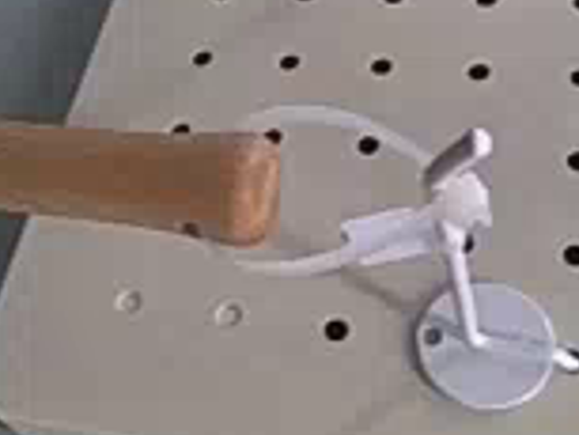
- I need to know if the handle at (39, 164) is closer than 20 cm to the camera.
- yes
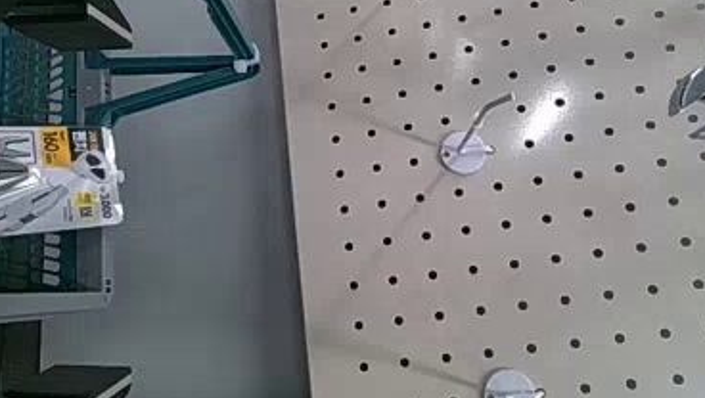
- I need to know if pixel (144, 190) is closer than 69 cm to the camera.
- yes
